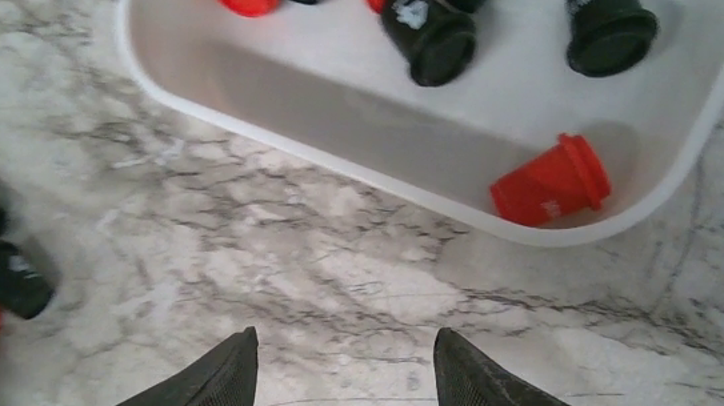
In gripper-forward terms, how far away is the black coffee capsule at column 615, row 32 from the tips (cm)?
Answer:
13.3 cm.
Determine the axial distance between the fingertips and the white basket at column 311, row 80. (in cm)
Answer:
17.5 cm.
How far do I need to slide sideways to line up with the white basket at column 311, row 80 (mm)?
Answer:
Left 17 mm.
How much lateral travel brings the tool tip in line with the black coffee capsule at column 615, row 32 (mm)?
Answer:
Right 113 mm.
